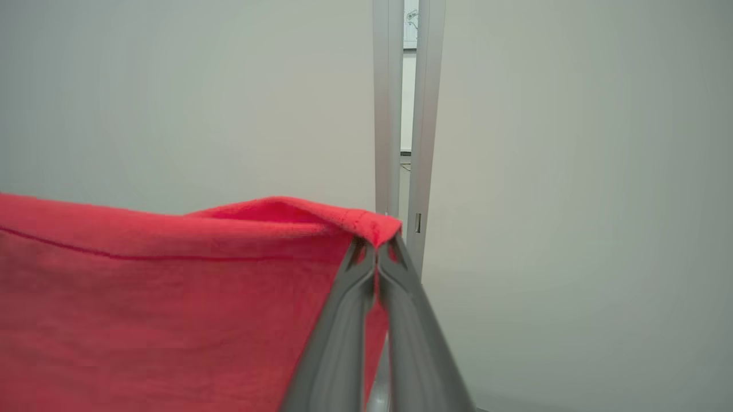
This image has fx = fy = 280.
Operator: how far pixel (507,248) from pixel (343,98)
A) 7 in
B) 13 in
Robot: B
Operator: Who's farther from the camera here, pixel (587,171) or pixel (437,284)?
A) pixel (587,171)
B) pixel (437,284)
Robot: B
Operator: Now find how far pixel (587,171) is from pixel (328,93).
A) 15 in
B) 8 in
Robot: A
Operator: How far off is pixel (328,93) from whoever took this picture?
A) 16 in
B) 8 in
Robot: A
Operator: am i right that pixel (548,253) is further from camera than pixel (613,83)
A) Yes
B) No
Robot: A
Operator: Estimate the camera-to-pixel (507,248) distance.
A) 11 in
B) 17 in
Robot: B
